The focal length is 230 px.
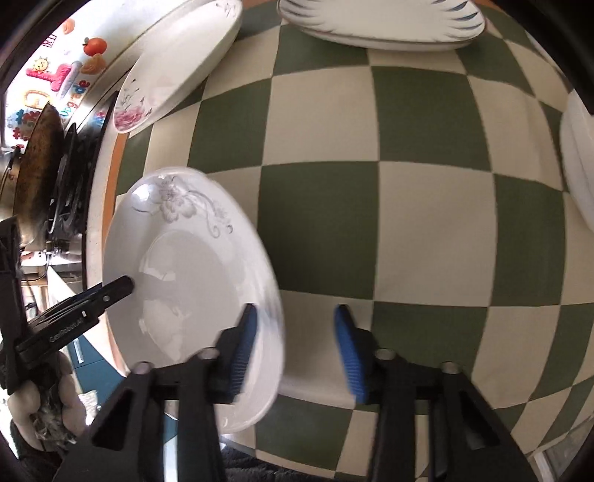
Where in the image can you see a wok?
[37,159]

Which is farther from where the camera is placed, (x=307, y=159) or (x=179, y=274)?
(x=179, y=274)

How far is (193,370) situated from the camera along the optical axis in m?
0.066

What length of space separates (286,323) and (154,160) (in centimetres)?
20.3

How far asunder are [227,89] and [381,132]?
140 mm

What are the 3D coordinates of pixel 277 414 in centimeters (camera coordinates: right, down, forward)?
(-1.4, 12.6, 14.3)

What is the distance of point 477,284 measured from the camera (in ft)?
0.329

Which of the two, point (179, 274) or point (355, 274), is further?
point (179, 274)

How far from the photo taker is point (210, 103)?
165 millimetres

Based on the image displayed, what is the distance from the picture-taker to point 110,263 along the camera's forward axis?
0.556ft

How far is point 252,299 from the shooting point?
0.140m

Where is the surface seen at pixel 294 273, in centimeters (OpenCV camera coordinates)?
(-0.1, 1.3, 13.9)

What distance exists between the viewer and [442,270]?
0.109 meters

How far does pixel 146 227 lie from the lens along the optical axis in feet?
0.550

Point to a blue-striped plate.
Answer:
(382, 22)

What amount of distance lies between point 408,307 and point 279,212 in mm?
96

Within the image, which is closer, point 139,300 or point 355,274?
point 355,274

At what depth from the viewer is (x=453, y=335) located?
0.343ft

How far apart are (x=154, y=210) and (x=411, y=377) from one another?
19.7cm
